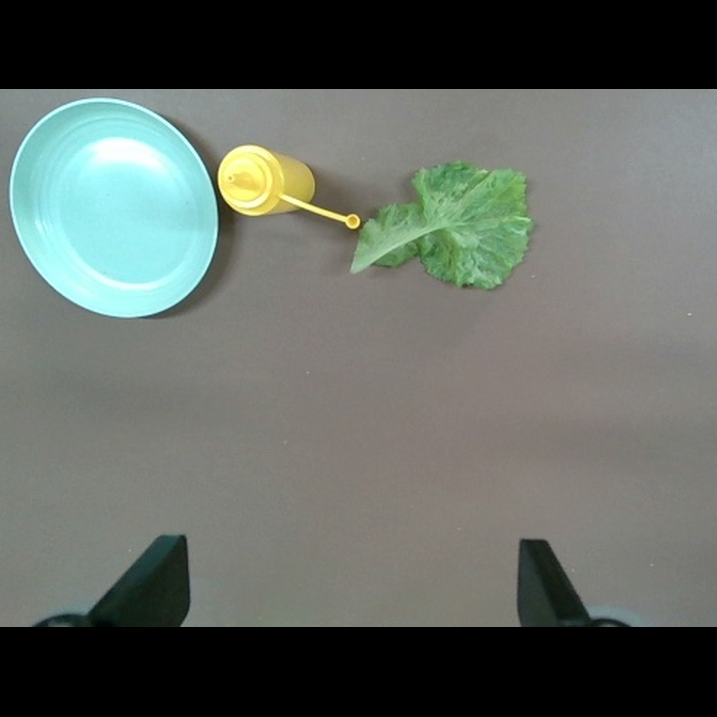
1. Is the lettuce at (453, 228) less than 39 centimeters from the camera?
Nope.
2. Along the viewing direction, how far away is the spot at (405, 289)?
55.0 centimeters or so.
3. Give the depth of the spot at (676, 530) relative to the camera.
Roughly 58.8 centimeters from the viewpoint.
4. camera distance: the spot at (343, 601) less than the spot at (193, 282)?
Nope.
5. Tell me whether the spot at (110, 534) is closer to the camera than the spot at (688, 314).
Nope.
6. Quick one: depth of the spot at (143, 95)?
Its depth is about 52.8 centimeters.
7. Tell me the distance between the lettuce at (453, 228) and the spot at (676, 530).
About 40.7 centimeters.
